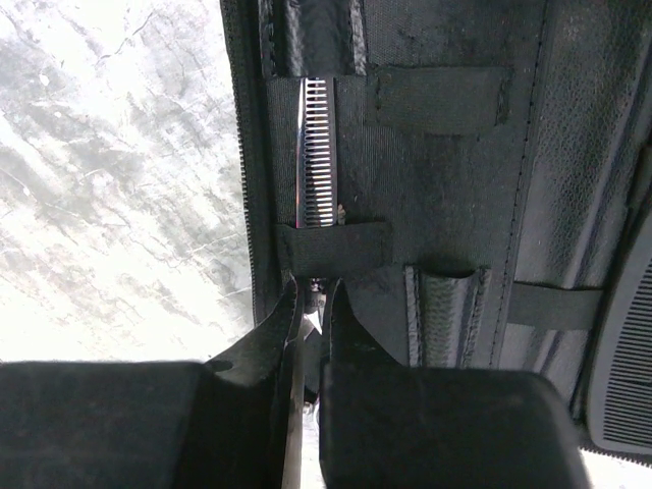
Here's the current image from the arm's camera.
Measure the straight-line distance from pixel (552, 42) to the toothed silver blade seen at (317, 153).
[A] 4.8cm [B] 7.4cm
[B] 7.4cm
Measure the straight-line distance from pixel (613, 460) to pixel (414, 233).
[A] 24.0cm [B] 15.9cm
[B] 15.9cm
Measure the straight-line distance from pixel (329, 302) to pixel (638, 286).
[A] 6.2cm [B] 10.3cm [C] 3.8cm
[B] 10.3cm
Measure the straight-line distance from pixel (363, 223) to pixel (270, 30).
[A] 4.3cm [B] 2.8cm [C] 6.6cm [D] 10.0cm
[C] 6.6cm
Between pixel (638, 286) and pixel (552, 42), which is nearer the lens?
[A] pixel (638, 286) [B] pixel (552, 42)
[B] pixel (552, 42)
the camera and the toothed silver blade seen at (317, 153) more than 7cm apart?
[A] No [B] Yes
[B] Yes
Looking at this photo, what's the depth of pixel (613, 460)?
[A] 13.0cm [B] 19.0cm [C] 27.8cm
[B] 19.0cm
